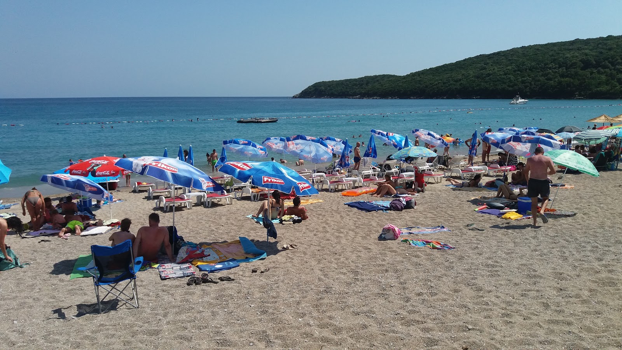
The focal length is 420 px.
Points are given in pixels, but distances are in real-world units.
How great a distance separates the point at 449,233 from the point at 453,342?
13.7 ft

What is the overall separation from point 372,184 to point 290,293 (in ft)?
30.8

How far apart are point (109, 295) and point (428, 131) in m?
16.0

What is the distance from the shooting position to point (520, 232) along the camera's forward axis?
8.00 metres

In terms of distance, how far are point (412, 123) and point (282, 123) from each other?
55.4ft

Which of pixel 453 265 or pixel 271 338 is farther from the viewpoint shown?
pixel 453 265

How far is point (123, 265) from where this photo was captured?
5.23m

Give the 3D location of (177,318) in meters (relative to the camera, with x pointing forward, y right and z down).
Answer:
(4.70, -1.49, 1.60)

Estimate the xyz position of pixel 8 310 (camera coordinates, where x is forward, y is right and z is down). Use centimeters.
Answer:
(500, -358, 160)

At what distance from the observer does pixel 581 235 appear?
25.0 feet

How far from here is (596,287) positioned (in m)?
5.25

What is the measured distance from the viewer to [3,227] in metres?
6.29

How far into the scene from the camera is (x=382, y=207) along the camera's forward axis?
10.3m

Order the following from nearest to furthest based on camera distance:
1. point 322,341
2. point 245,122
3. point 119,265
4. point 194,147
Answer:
point 322,341 → point 119,265 → point 194,147 → point 245,122

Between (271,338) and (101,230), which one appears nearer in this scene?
(271,338)

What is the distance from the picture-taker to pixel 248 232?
27.9ft

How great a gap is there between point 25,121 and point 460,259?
67.9 metres

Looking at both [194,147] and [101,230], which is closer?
[101,230]

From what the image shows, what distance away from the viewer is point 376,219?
932 cm

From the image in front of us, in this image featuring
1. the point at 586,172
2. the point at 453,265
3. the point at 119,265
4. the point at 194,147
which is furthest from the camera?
the point at 194,147

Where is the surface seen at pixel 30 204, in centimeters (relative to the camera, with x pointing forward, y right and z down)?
(878, -584, 62)

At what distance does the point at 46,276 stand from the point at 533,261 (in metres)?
7.20

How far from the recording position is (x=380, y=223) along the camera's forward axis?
9039mm
